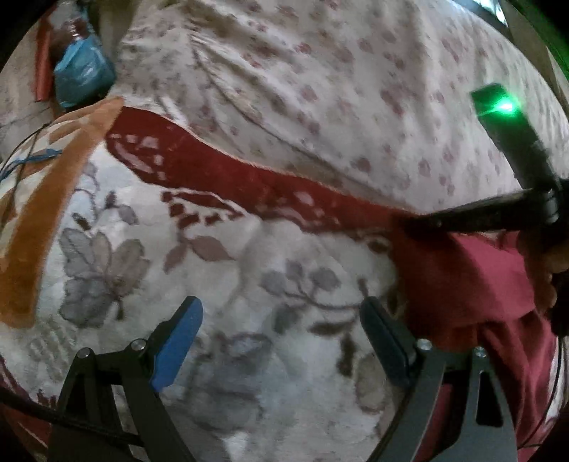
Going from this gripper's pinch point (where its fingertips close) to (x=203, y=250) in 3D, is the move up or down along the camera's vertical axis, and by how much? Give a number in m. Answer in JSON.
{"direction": "up", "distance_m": 0.022}

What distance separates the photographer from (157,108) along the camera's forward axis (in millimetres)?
313

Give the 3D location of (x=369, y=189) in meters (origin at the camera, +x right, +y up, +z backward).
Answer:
(0.143, 0.079, -0.328)

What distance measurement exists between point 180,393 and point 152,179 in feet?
0.831

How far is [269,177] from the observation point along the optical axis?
0.328m

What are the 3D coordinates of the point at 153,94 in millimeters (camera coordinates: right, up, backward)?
(-275, 308, -330)

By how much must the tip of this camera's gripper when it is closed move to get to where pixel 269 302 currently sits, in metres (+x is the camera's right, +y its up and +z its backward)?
(-0.009, -0.015, -0.032)

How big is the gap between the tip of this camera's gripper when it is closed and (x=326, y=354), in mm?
61

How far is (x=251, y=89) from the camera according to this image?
29.8 cm

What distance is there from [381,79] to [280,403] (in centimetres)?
43.9

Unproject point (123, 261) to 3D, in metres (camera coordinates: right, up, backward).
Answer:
(-0.173, -0.025, -0.192)

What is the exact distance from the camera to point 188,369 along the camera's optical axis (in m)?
0.125

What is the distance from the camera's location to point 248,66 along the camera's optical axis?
291 mm

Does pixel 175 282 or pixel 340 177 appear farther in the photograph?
pixel 340 177

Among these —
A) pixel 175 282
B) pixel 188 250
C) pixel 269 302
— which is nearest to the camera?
pixel 269 302

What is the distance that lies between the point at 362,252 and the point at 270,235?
100mm

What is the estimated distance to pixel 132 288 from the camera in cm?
17.1

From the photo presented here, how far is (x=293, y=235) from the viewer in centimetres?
22.2

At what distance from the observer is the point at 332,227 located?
0.254 m

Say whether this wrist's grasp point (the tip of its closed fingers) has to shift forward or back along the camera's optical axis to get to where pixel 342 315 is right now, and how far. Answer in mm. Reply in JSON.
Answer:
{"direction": "forward", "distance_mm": 35}

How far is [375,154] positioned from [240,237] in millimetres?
243

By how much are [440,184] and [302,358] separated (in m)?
0.351

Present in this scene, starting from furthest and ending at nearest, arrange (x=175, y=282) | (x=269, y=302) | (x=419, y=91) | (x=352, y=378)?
(x=419, y=91)
(x=175, y=282)
(x=269, y=302)
(x=352, y=378)

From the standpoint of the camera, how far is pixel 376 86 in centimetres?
27.3

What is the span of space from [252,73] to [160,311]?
0.371m

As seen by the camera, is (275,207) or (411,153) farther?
(411,153)

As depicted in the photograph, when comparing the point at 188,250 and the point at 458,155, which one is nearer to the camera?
the point at 188,250
